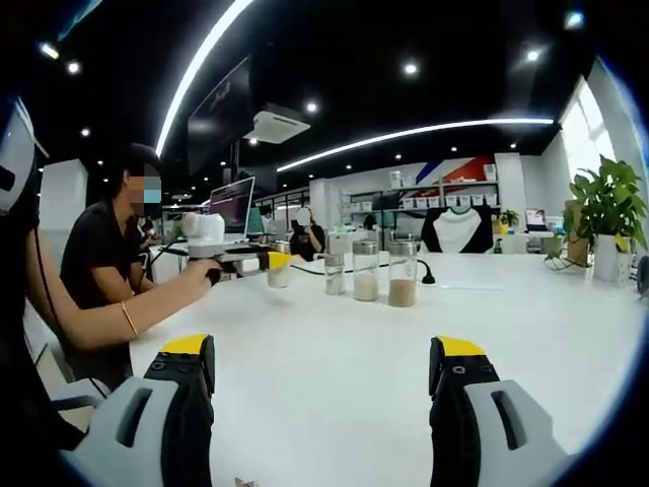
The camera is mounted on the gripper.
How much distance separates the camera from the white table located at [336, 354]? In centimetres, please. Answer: About 24.1 cm.
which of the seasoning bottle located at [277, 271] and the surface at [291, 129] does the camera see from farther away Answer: The surface at [291, 129].
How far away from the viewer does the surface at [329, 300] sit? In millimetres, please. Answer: About 445 mm.
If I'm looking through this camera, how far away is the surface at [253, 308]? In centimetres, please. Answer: About 40.5 cm.
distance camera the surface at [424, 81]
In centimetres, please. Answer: About 213.6 cm.
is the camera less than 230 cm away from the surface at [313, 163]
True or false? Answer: False.
